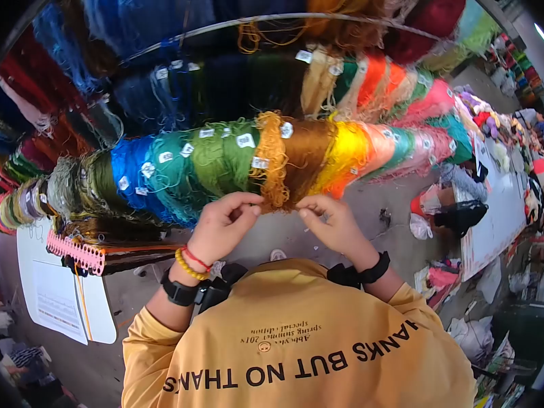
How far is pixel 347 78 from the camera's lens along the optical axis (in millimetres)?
335

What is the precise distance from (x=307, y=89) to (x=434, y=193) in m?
1.497

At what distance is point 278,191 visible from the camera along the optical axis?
0.384 m

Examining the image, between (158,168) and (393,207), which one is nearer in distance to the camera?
(158,168)

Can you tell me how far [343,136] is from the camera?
300mm

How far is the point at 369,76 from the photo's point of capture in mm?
327

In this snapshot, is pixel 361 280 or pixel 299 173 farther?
pixel 299 173

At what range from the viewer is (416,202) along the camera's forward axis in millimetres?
1329

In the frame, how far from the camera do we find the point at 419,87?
0.346 m

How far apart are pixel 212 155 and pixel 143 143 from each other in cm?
13.1

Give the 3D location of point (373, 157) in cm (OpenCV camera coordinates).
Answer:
(17.0, -7.9, 31.7)

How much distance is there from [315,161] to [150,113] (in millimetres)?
340

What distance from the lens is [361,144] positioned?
0.307m

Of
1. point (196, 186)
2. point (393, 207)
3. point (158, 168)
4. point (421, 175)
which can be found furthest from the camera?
point (393, 207)

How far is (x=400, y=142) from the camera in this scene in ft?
1.003

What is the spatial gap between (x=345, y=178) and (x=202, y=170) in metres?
0.262

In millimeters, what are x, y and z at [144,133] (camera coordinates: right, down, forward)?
(-285, -160, 388)

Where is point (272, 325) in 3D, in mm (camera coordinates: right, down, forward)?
(0, 130, 198)

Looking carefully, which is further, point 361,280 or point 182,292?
point 361,280

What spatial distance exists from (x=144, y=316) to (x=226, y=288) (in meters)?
0.136

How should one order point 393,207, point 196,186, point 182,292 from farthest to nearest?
point 393,207
point 196,186
point 182,292

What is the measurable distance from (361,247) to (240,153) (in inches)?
8.95

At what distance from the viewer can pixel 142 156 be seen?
0.278m
